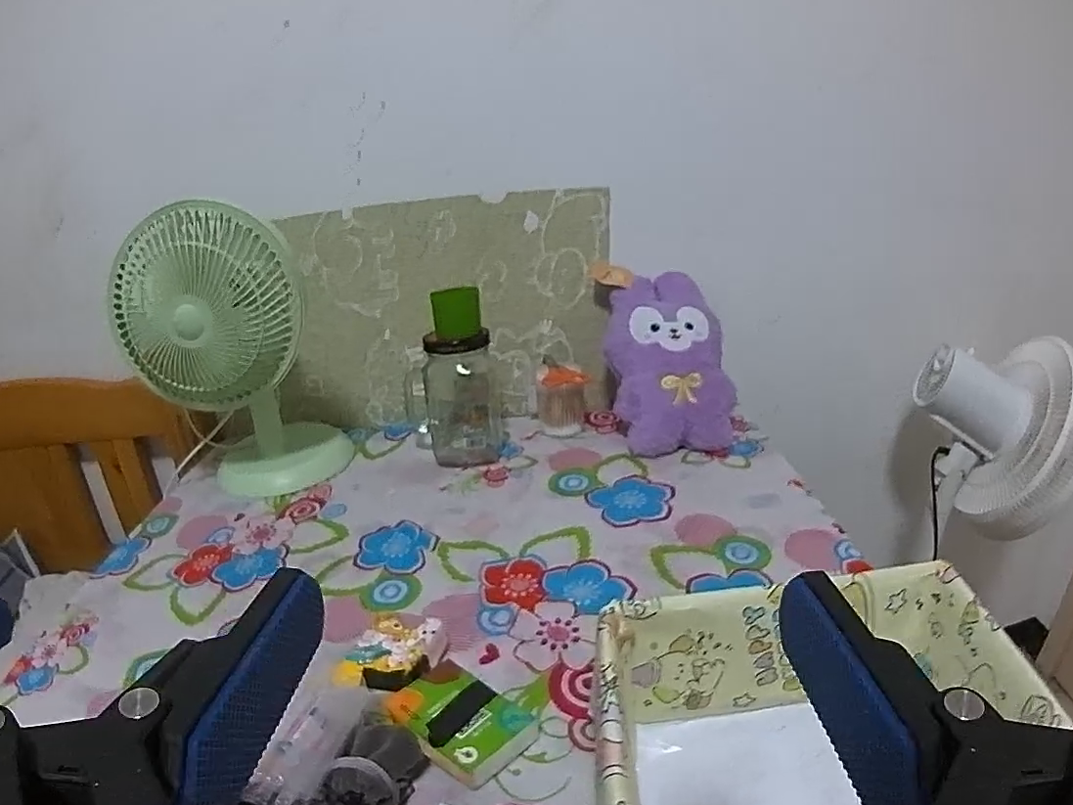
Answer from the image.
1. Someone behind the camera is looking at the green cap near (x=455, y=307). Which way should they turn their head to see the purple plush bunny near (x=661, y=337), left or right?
right
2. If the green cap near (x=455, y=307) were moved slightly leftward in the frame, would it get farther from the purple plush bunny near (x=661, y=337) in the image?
yes
